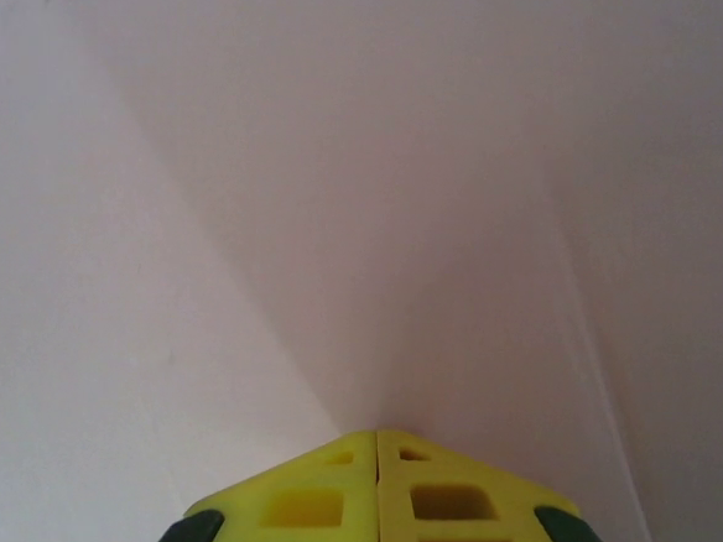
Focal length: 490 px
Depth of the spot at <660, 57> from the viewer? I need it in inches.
roughly 2.6 in

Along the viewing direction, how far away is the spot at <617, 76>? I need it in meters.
roughly 0.068 m

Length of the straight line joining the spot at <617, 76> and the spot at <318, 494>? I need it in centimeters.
roughly 7.4 cm

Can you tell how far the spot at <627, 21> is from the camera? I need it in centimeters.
roughly 6.7 cm

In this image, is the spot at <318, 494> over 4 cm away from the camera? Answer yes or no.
yes

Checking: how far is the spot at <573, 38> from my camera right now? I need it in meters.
roughly 0.069 m

